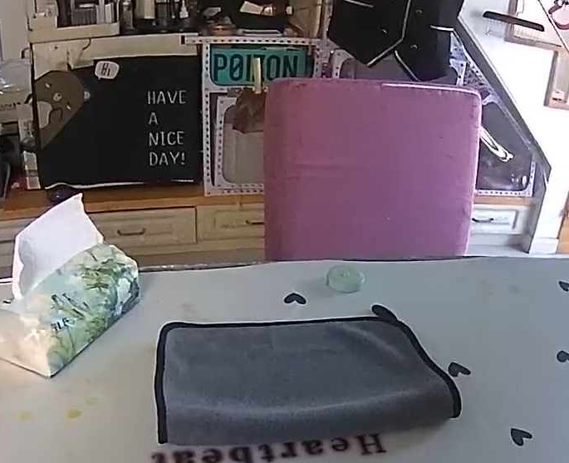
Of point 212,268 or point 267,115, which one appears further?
point 267,115

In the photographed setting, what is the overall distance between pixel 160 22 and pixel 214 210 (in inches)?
28.94

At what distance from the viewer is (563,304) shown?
82.6 cm

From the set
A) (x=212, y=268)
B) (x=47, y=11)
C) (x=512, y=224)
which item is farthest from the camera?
(x=512, y=224)

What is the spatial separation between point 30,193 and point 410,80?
148.3 centimetres

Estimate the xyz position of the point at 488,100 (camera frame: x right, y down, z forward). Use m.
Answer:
(0.790, -0.538, 2.308)

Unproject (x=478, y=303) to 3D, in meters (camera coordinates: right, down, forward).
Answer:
(0.263, 0.091, 0.807)

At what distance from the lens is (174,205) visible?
227.5 centimetres

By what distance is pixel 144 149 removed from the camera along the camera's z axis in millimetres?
2242

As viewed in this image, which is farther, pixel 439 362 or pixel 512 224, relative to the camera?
pixel 512 224

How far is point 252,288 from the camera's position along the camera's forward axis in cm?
80.4

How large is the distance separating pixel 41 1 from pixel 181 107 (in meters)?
0.658

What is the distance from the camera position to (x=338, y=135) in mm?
2017

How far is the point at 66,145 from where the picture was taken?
219.5 centimetres

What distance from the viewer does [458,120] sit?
2105 millimetres

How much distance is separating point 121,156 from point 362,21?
989 millimetres

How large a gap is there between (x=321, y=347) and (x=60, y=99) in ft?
5.838

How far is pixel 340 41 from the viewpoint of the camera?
207.7cm

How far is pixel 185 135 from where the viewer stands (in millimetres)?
2239

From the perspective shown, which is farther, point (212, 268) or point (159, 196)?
point (159, 196)

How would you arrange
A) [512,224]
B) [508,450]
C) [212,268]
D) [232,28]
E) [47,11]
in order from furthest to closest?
[512,224] > [232,28] > [47,11] > [212,268] > [508,450]

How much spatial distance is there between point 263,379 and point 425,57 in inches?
69.47

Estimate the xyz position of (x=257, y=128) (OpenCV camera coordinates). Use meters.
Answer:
(-0.092, -0.371, 2.202)
